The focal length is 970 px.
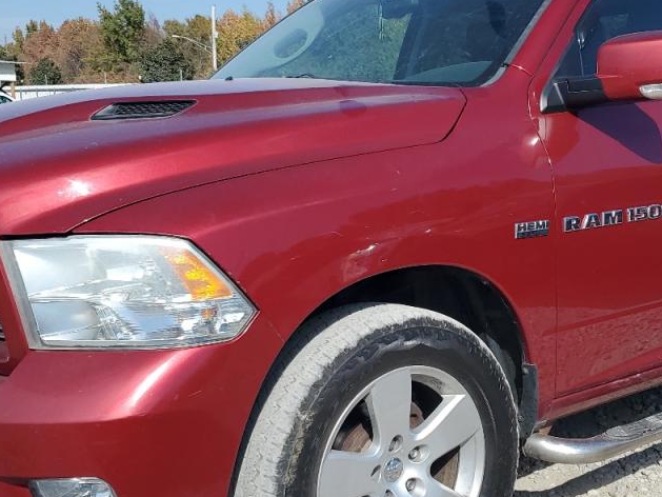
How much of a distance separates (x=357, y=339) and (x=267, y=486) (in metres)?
0.40

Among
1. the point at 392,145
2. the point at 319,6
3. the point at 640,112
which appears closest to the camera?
the point at 392,145

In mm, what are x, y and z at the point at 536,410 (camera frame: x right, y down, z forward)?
(614, 484, 2854)

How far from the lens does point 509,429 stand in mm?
2674

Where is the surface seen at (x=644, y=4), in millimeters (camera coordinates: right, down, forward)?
(1074, -836, 3280)

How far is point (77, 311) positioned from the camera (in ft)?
7.01

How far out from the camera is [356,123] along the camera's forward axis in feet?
8.20

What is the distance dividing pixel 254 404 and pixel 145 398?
30 centimetres

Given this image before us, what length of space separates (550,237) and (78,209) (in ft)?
4.24

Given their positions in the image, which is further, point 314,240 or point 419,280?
point 419,280

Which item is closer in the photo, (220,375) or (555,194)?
(220,375)

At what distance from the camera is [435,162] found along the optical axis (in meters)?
2.53

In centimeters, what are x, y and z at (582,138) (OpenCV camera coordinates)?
(74, -32, 282)

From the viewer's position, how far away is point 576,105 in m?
2.80

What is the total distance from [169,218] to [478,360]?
0.92m

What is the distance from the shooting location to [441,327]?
8.18ft

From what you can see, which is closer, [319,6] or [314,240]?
[314,240]

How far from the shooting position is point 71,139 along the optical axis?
2358 millimetres

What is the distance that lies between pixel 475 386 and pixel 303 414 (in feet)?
1.83

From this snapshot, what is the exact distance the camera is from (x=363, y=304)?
2.51 metres

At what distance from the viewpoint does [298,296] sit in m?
2.28

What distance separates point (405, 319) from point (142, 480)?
2.43ft

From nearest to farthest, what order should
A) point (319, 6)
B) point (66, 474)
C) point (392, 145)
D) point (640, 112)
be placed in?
1. point (66, 474)
2. point (392, 145)
3. point (640, 112)
4. point (319, 6)
